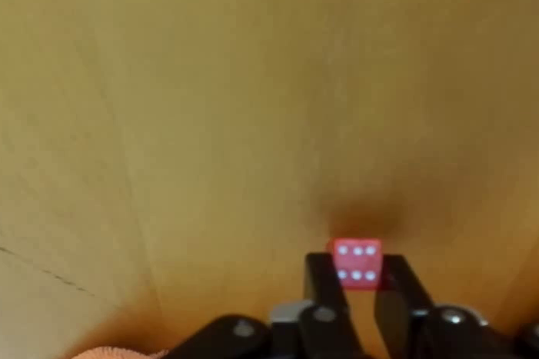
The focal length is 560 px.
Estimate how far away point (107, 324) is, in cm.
23.7
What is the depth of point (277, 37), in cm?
13.3
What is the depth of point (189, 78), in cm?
14.4
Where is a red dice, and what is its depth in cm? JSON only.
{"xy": [364, 263], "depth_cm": 16.8}
